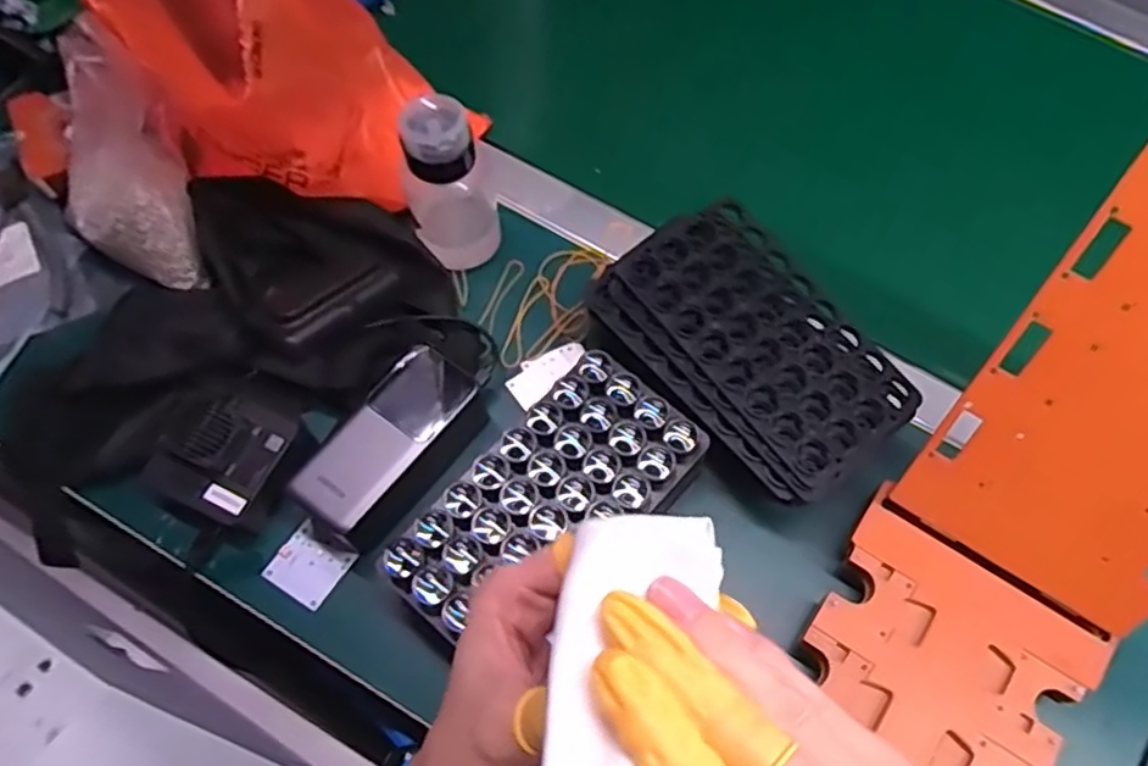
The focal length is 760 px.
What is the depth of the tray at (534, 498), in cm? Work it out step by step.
Endpoints: (426, 620), (656, 394)
Physical size ≈ 19.6 cm
Size in the image = √((656 - 426)² + (620 - 394)²) = 322 px
Distance = focal length × physical size / size in the image = 760 × 19.6 / 322 = 46.3 cm
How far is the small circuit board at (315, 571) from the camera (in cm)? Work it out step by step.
Endpoints: (311, 521), (268, 581)
Physical size ≈ 4.9 cm
Size in the image = √((311 - 268)² + (581 - 521)²) = 74 px
Distance = focal length × physical size / size in the image = 760 × 4.9 / 74 = 50.3 cm
